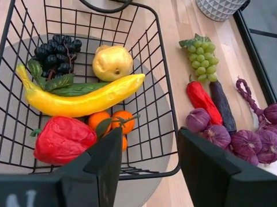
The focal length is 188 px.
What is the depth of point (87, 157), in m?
0.067
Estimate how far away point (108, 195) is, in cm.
7.0
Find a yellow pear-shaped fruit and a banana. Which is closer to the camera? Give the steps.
Yellow pear-shaped fruit: at (111, 62), depth ≈ 33.4 cm
Banana: at (85, 97), depth ≈ 27.9 cm
Depths: 27.9 < 33.4
Answer: banana
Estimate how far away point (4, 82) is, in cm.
32.5
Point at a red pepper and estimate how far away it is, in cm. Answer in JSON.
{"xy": [64, 139], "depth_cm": 25.1}
